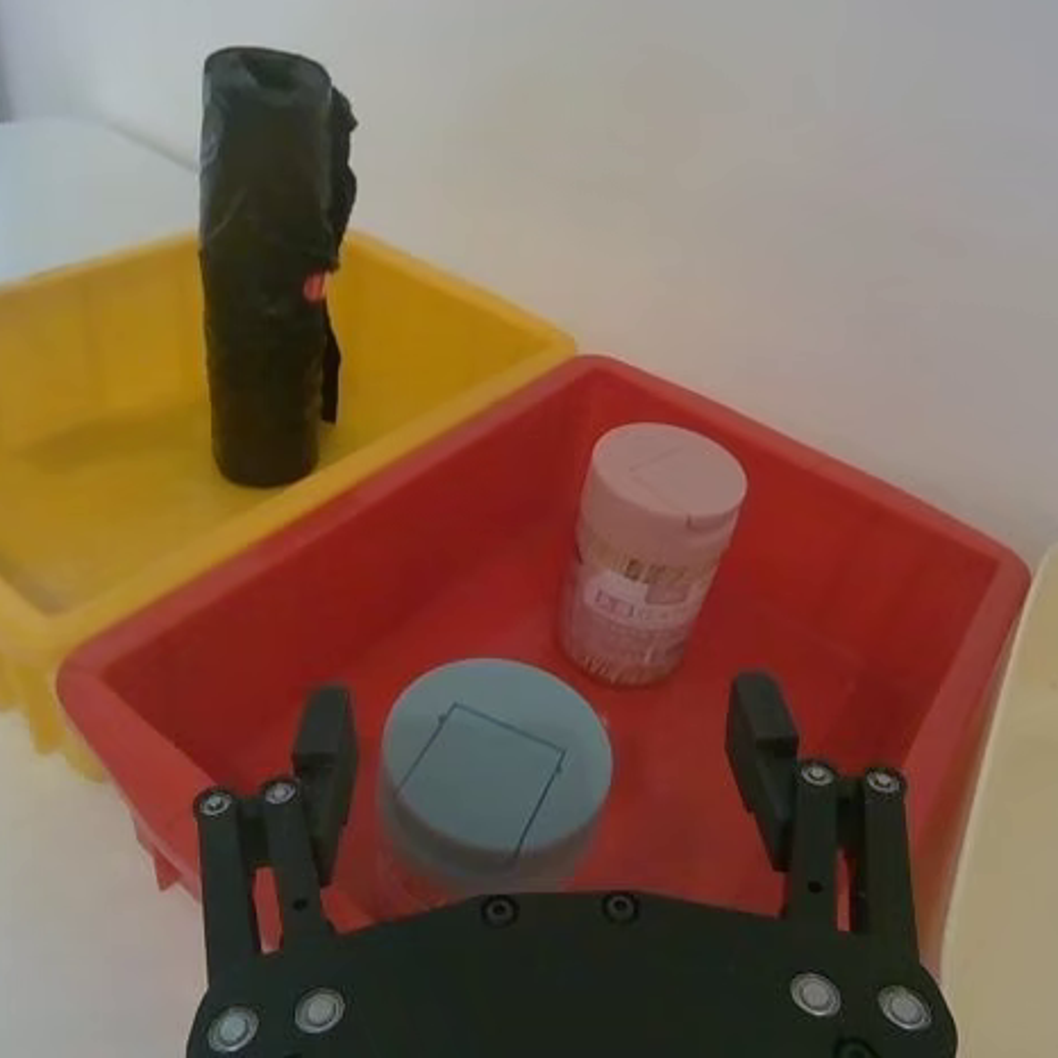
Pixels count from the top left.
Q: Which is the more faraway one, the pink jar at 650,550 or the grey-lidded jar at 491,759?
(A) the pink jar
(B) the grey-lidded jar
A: (A)
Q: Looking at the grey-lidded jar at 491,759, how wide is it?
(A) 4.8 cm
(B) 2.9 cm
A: (A)
